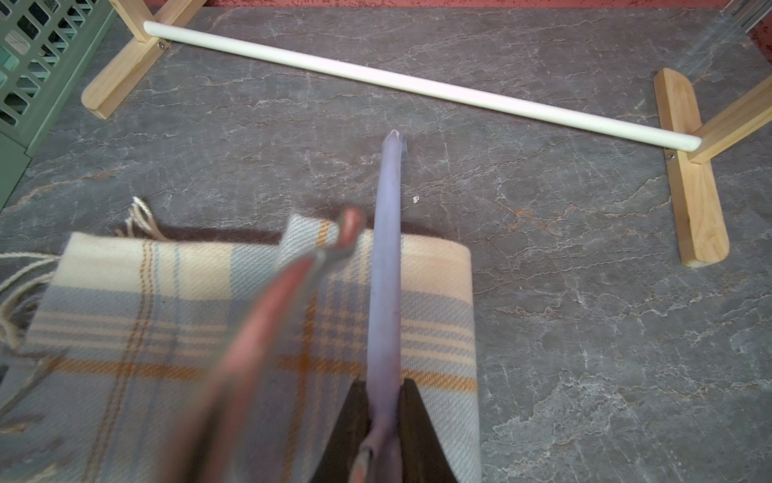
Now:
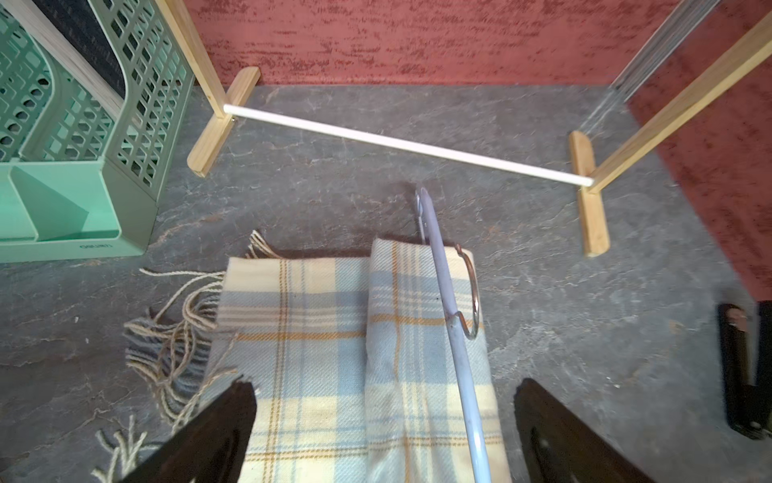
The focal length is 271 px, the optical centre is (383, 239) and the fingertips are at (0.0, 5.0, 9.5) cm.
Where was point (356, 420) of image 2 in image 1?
out of view
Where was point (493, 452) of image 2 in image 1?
out of view
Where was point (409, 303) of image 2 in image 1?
[337, 333]
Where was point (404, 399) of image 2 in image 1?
out of view
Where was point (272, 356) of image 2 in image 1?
[101, 402]
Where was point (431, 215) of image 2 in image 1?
[387, 173]
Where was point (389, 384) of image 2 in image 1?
out of view
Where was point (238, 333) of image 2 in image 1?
[51, 358]
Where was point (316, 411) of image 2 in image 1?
out of view
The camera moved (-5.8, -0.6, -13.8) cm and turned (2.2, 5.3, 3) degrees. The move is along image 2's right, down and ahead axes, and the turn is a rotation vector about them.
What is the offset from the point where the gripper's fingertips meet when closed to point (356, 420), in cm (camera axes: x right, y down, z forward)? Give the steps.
In image 1: out of view, so can't triangulate
Estimated depth ≈ 27.3 cm
Right of the camera ≈ -2.7 cm
Down from the camera ≈ 17.1 cm
Offset = (right, down, depth) − fingertips = (-2.7, 17.1, 27.3) − (0.0, 5.0, 9.5) = (-2.7, 12.1, 17.8) cm
Would closing now pinch that exact spot? no
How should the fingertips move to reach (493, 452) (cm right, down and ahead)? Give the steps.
In image 1: out of view, so can't triangulate
Estimated depth ≈ 26.7 cm
Right of the camera ≈ 10.9 cm
Down from the camera ≈ 19.7 cm
Offset = (right, down, depth) − fingertips = (10.9, 19.7, 26.7) − (0.0, 5.0, 9.5) = (10.9, 14.7, 17.2) cm
Would closing now pinch that exact spot? no
